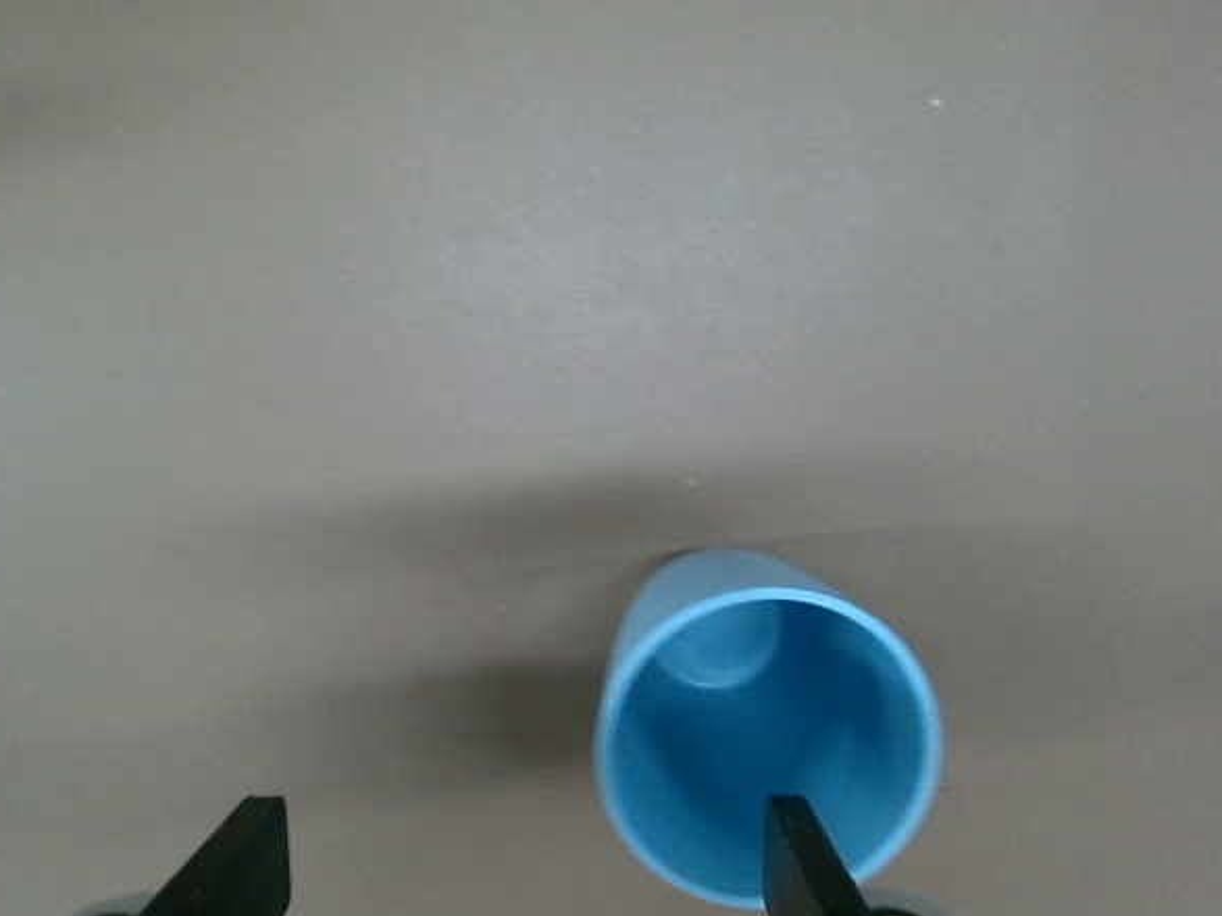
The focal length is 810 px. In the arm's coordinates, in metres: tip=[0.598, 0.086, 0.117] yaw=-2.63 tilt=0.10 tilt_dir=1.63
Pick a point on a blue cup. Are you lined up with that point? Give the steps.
Blue cup: pixel (754, 688)
Spot straight below the gripper: (565, 620)
Offset right in the picture ≈ 0.067 m
Offset up in the picture ≈ -0.022 m
Picture right, in the arm's axes = (cos(yaw), sin(yaw)) = (cos(-2.63), sin(-2.63)) = (-0.872, -0.490)
Picture up, in the arm's axes = (-sin(yaw), cos(yaw)) = (0.490, -0.872)
Move = offset right × picture right + offset up × picture up = 0.067 × (-0.872, -0.490) + (-0.022) × (0.490, -0.872) = (-0.069, -0.014) m
Goal = tip + move = (0.598, 0.086) + (-0.069, -0.014) = (0.529, 0.072) m
Distance to move = √((-0.069)² + (-0.014)²) = 0.070 m
Lined up (within 0.02 m)? 0.070 ≥ 0.02, so no
